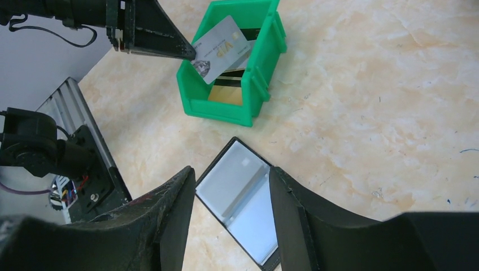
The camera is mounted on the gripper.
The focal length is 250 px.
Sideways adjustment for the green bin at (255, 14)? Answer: 2.8 cm right
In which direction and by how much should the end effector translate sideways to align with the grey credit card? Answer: 1.9 cm left
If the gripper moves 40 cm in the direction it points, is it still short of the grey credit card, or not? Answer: nope
